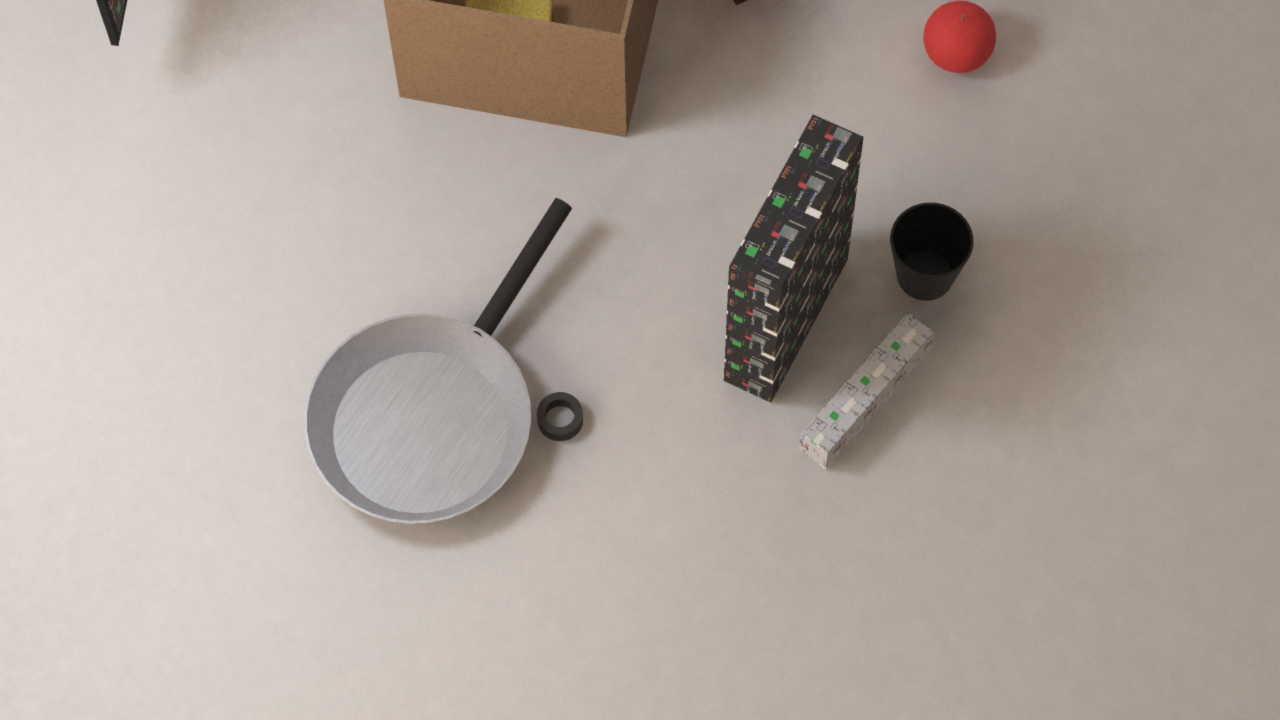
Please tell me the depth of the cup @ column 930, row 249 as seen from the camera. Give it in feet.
10.8 feet
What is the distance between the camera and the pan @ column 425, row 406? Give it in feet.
10.6 feet
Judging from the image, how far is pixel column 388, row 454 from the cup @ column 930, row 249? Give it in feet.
2.1 feet
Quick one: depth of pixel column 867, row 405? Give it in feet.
10.4 feet
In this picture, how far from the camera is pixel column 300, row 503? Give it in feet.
10.5 feet
